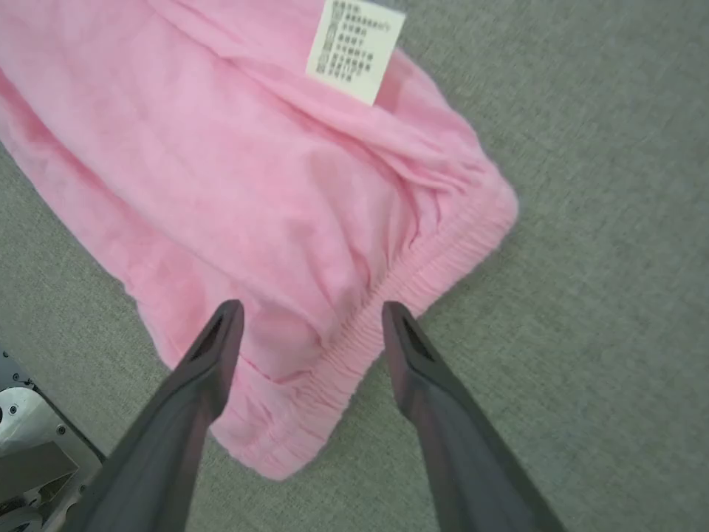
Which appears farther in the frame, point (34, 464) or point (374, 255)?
point (34, 464)

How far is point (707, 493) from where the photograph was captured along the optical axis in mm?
139

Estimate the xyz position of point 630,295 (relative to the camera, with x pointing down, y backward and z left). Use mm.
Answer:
(11, -144, -102)

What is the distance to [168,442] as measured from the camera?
2.41 inches

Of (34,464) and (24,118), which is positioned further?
(34,464)

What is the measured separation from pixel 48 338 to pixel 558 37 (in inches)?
10.62

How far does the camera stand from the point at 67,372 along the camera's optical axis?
0.159 metres

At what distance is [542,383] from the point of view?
14.3cm

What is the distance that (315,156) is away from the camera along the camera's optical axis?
0.134 metres

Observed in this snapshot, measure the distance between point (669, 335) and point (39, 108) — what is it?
0.891 ft

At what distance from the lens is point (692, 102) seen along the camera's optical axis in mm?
157

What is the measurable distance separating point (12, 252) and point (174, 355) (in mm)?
109

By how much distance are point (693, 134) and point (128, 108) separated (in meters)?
0.233

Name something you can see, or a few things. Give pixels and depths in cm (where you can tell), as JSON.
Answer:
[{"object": "gathered waistband", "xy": [426, 278], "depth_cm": 13.6}, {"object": "label", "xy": [353, 49]}]

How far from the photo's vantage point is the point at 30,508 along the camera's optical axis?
0.252 m

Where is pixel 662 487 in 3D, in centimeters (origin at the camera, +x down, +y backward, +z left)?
(8.1, -14.0, -11.3)

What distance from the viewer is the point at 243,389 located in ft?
0.439
